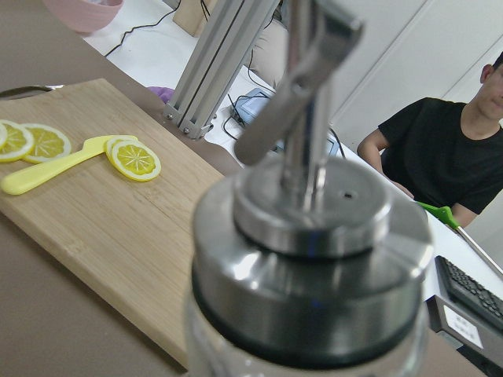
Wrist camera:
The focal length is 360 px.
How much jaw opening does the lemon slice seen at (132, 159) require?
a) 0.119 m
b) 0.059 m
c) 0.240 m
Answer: b
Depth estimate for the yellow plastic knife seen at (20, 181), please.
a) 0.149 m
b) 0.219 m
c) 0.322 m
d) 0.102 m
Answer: c
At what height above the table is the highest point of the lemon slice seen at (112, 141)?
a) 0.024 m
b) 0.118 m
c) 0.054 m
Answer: a
